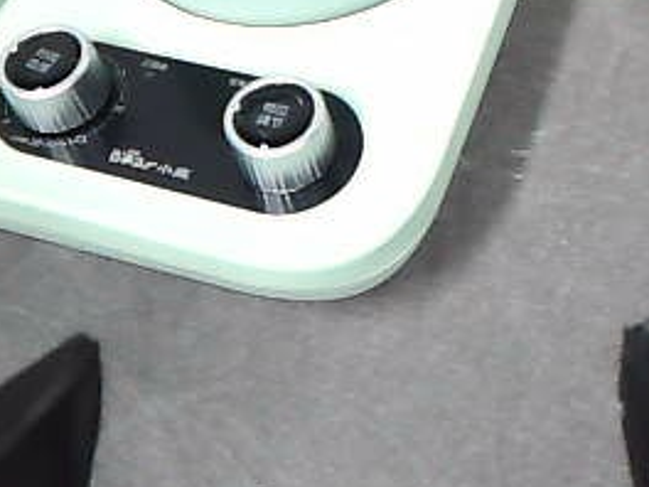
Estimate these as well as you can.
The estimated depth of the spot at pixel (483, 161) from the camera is 412 millimetres.
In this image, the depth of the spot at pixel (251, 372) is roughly 385 millimetres.
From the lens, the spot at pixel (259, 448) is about 371 millimetres away.
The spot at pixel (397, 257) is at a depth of 351 millimetres.
